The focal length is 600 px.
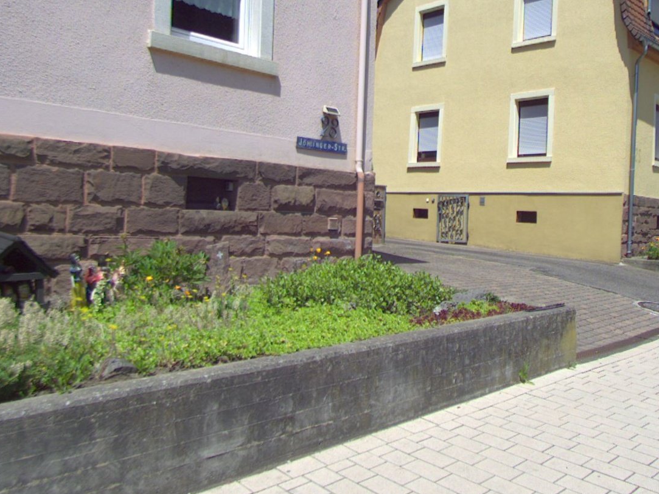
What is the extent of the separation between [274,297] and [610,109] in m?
11.4

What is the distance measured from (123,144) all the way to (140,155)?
169 millimetres

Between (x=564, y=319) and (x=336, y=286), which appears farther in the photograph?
(x=564, y=319)

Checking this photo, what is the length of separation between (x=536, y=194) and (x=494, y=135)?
2.01 m

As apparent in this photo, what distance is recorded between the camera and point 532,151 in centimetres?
1485

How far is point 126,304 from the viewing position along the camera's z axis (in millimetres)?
4534

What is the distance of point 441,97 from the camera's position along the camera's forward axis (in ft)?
55.1

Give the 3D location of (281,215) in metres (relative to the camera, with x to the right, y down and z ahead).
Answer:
(-0.53, -0.34, 6.78)

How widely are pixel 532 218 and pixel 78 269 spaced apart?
1210cm

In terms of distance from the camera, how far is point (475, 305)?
540 centimetres

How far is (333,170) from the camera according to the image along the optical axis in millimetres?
7217

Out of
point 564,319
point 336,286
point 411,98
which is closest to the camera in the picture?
point 336,286

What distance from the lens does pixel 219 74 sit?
620cm

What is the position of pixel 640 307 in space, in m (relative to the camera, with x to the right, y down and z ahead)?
(4.48, 0.84, 8.51)

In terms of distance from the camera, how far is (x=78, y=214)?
17.5 feet

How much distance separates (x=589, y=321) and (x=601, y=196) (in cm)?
698

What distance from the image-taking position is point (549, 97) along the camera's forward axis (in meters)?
14.4

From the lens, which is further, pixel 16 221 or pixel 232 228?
pixel 232 228

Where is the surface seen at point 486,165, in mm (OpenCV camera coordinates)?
(4156, -2073, 15692)

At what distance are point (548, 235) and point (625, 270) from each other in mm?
2844

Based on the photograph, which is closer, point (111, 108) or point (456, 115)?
point (111, 108)

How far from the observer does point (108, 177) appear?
5.46 metres

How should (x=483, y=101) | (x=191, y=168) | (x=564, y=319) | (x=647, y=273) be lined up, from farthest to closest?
(x=483, y=101), (x=647, y=273), (x=564, y=319), (x=191, y=168)
